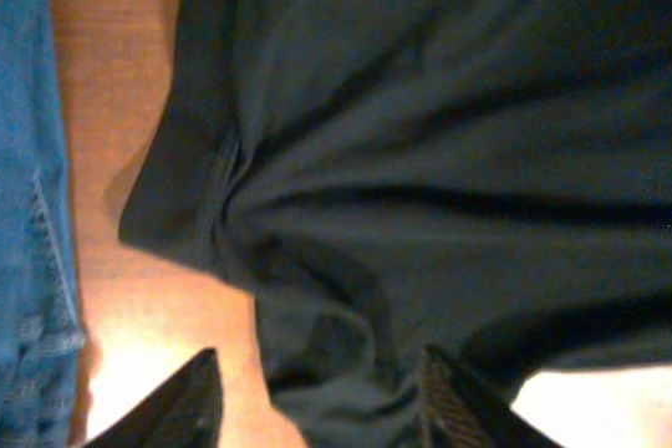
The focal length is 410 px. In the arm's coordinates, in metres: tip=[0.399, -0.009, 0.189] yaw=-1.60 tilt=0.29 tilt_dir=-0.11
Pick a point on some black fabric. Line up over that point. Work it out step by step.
Black fabric: at (431, 168)
Going straight down, the gripper lands at: (315, 224)
Offset right in the image ≈ 0.082 m
Offset up in the image ≈ 0.040 m
Image right, in the arm's axes = (cos(yaw), sin(yaw)) = (cos(-1.60), sin(-1.60)) = (-0.029, -1.000)
Image up, in the arm's axes = (-sin(yaw), cos(yaw)) = (1.000, -0.029)
Move = offset right × image right + offset up × image up = 0.082 × (-0.029, -1.000) + 0.040 × (1.000, -0.029) = (0.038, -0.083) m
Target = tip + move = (0.399, -0.009) + (0.038, -0.083) = (0.437, -0.092) m
Distance to move = √(0.038² + (-0.083)²) = 0.091 m
Lined up before moving (within 0.02 m)? 0.091 ≥ 0.02, so no
